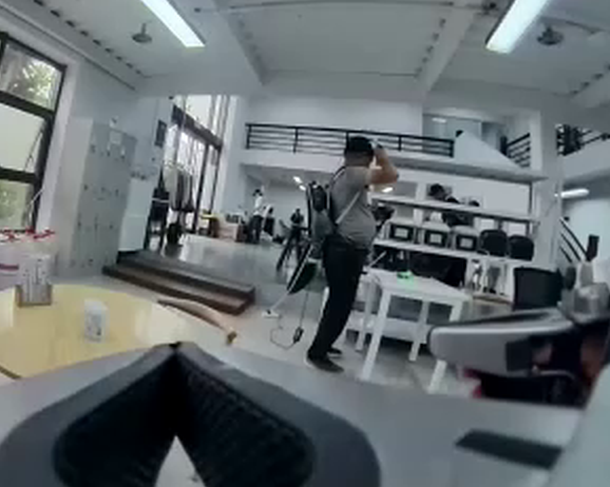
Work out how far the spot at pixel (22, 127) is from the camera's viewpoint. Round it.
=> Depth: 241cm.
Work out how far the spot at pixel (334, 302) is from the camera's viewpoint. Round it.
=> Depth: 264cm.
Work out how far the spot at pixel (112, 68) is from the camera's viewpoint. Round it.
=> Depth: 322cm.
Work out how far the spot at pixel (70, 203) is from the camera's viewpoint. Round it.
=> Depth: 276cm.
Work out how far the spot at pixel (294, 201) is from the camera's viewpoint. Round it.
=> Depth: 575cm.
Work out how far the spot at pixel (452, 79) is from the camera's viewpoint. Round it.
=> Depth: 357cm.
